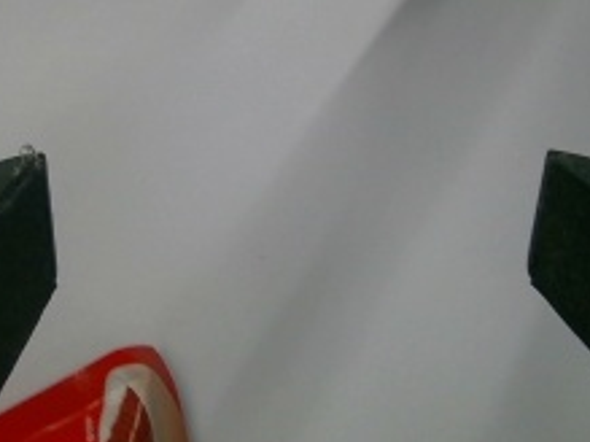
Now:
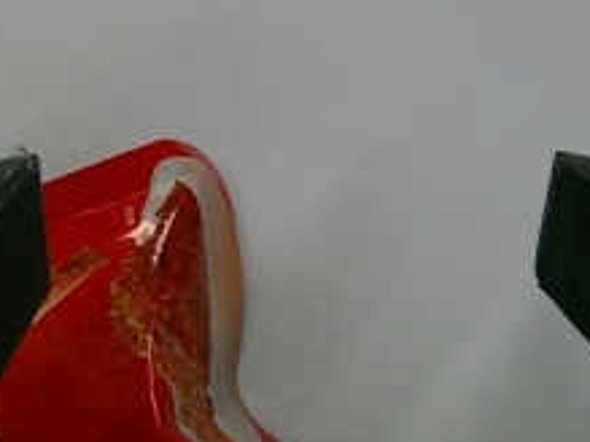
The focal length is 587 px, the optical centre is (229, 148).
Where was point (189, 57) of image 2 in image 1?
[130, 238]
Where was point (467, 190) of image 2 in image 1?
[377, 347]
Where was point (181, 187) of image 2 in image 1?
[130, 395]
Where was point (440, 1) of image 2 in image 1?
[344, 155]
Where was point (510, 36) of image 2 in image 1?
[406, 185]
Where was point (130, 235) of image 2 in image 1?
out of view
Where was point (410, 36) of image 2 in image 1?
[321, 195]
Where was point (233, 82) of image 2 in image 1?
[170, 260]
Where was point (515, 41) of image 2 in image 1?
[411, 190]
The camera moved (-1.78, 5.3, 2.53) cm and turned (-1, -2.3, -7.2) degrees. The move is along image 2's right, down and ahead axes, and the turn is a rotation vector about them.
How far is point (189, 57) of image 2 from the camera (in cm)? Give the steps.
In image 1: (130, 238)
Lens distortion: small
Corrected for the turn = (130, 238) rotated by (1, 2.3, 7.2) degrees = (144, 216)
Parallax in y = 216 - 57 = 159 px
Pixels from centre = 216 - 148 = 68 px
Depth = (focal length · move down - pixels from centre · move ahead) / parallax = (587 · 5.3 - 68 · 2.53) / 159 = (3111.1 - 172.04) / 159 = 2939.06 / 159 = 18.5 cm
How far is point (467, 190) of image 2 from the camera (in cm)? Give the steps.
In image 1: (377, 347)
Lens distortion: small
Corrected for the turn = (377, 347) rotated by (1, 2.3, 7.2) degrees = (376, 356)
Parallax in y = 356 - 190 = 166 px
Pixels from centre = 356 - 148 = 208 px
Depth = (focal length · move down - pixels from centre · move ahead) / parallax = (587 · 5.3 - 208 · 2.53) / 166 = (3111.1 - 526.24) / 166 = 2584.86 / 166 = 15.6 cm
